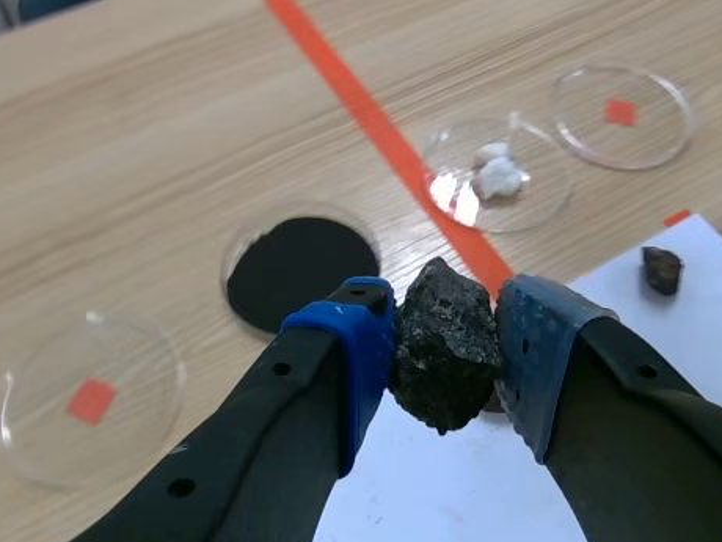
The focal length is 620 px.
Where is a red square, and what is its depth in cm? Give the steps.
Pixel: (90, 398)
Opposite edges: (79, 420), (104, 380)
Size in the image = sqrt((104 - 79)^2 + (420 - 380)^2) = 47 px
Physical size ≈ 2.2 cm
Depth = focal length * physical size / size in the image = 620 * 2.2 / 47 = 29.0 cm
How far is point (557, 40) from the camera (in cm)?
43.7
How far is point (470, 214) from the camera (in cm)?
36.3
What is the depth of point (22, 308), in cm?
33.6
